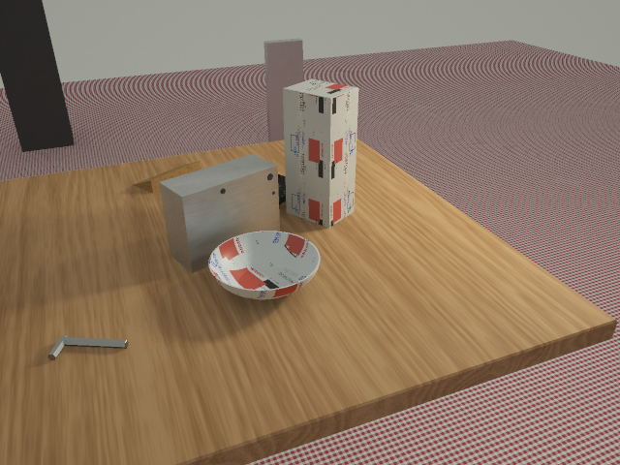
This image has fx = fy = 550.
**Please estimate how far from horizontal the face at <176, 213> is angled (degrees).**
About 90°.

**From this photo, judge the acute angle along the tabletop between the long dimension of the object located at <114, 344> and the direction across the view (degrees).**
About 4°.

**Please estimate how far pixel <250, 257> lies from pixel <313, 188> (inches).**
About 6.0 in.

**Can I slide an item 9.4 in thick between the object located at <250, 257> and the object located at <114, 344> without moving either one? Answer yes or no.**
No.

